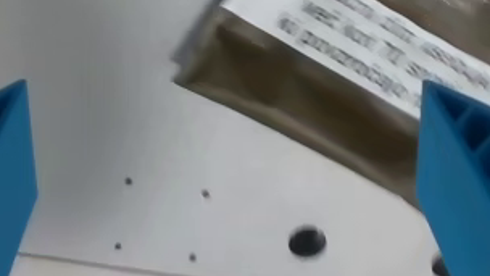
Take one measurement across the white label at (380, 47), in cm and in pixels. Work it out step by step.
True size: about 3.4 cm
Endpoints: (359, 84), (400, 15)
Size in the image = sqrt((400 - 359)^2 + (84 - 15)^2) = 80 px
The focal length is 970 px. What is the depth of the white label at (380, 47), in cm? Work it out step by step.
Distance = focal length * true size / size in the image = 970 * 3.4 / 80 = 41.2 cm
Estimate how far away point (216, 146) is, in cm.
43.8
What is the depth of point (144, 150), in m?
0.439
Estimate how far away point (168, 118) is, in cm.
43.2
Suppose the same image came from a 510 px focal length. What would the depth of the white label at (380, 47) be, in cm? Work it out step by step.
Distance = focal length * true size / size in the image = 510 * 3.4 / 80 = 21.7 cm
